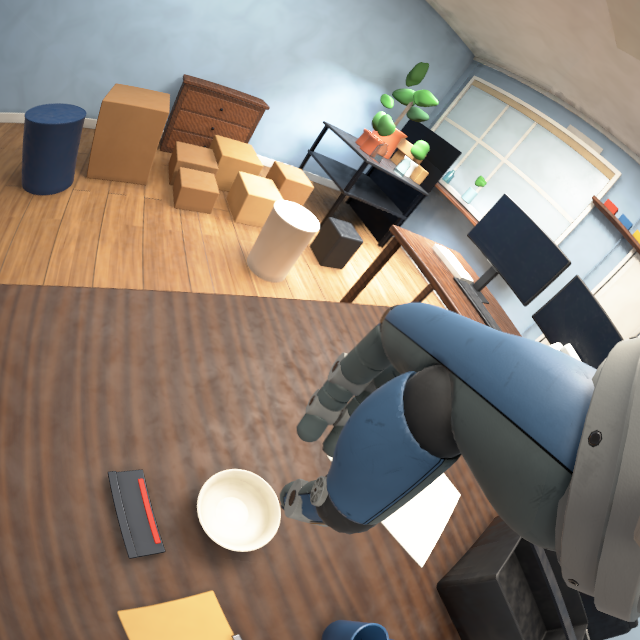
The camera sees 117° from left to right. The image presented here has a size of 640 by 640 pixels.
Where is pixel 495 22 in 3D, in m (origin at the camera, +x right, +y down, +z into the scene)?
(1.670, -2.832, 1.648)

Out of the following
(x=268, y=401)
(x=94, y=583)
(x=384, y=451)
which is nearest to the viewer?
(x=384, y=451)

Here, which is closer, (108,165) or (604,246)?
(108,165)

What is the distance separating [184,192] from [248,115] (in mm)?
1247

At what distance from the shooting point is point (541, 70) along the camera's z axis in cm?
188.1

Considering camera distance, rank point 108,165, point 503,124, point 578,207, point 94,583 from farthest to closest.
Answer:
point 503,124 → point 578,207 → point 108,165 → point 94,583

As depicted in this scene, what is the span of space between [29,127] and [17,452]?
1.982 meters

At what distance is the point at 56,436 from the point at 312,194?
3.630 m

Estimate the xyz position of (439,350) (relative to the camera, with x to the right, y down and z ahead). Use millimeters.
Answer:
(48, 12, 119)

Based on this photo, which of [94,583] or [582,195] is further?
[582,195]

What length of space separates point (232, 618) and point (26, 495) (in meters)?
0.347

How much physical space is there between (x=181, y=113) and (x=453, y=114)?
10.671ft

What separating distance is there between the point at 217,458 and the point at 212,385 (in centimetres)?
14.2

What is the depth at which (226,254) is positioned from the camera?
6.554ft

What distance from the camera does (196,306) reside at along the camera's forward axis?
0.652 metres

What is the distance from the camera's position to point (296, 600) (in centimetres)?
35.9

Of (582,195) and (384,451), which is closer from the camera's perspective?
(384,451)

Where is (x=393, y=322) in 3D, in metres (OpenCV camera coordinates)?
(0.041, 0.001, 0.173)

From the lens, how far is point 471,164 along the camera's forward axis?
10.145ft

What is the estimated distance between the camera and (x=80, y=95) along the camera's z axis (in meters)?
1.777

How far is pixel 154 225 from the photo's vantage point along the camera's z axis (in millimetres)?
1793

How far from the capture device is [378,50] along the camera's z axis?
2.558 m

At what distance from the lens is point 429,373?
11.4cm
